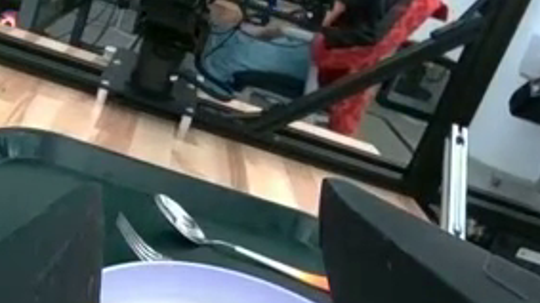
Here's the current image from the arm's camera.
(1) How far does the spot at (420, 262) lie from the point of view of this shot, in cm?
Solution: 7.9 cm
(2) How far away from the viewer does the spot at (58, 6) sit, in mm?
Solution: 2530 mm
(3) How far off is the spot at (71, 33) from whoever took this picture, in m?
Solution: 2.915 m
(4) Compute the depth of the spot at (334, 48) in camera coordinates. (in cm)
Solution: 226.5 cm
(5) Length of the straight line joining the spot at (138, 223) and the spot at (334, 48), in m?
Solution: 1.848 m
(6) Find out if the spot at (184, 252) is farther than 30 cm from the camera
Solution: Yes
